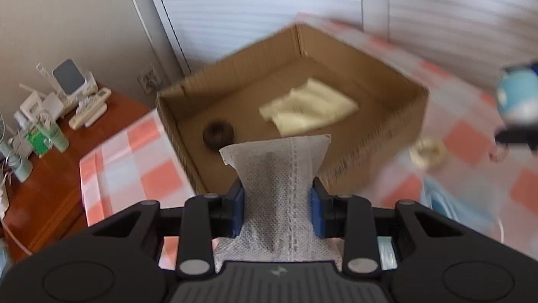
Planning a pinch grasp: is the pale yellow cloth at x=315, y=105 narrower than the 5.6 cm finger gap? No
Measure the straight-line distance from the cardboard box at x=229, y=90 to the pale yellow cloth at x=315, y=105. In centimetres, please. 13.9 cm
